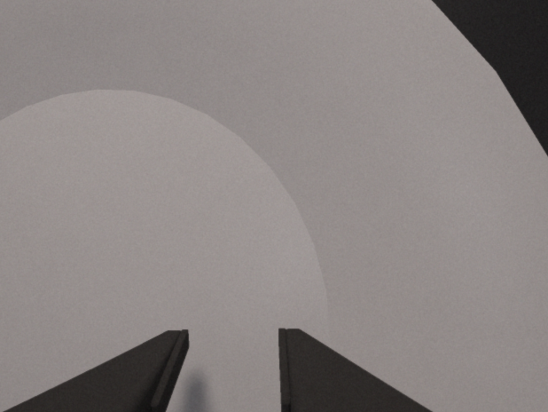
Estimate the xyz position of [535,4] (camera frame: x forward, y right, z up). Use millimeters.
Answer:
(107, 75, 57)

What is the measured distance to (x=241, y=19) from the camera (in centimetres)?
10.8

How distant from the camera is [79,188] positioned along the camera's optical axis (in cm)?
12.0

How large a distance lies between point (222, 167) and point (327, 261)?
4.1 centimetres

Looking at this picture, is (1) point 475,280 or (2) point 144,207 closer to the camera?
(1) point 475,280

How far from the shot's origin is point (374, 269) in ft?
0.32

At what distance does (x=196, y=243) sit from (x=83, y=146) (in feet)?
0.16

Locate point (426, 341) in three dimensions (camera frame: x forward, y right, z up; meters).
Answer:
(0.090, 0.037, -0.033)

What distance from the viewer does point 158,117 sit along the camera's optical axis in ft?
0.39

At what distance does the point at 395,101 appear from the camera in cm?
9.4

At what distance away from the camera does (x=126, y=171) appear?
0.386ft

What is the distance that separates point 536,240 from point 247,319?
2.87 inches

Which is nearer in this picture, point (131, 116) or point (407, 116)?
point (407, 116)

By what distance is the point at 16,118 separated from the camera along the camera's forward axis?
5.01 inches

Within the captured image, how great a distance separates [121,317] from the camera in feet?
0.37

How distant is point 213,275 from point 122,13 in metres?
0.09
